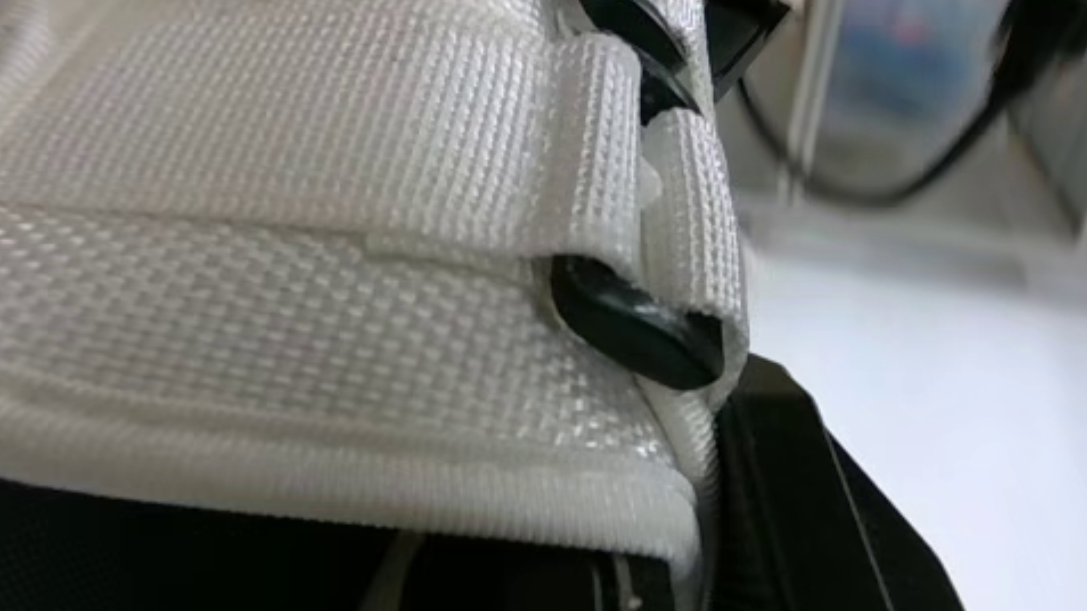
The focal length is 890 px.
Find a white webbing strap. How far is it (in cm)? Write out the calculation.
Position in the image: (354, 115)
Edge pixels: (49, 84), (635, 152)
Span in pixels = √((635 - 49)² + (152 - 84)²) = 590 px
Physical span ≈ 4.8 cm
Distance = focal length × physical span / span in pixels = 890 × 4.8 / 590 = 7.2 cm
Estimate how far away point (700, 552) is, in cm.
6.5
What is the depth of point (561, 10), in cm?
8.1
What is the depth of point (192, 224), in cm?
6.4
